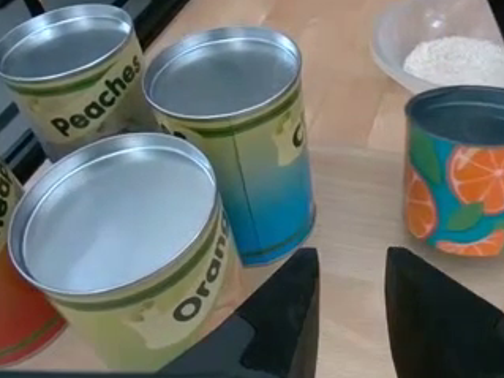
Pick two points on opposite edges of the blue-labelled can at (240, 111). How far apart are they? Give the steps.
Physical size: about 11.3 cm
Edge pixels: (202, 34), (304, 238)
Size in the image = sqrt((304 - 202)^2 + (238 - 34)^2) = 228 px
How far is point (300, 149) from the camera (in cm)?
23.5
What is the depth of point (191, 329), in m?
0.168
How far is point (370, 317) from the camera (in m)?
0.236
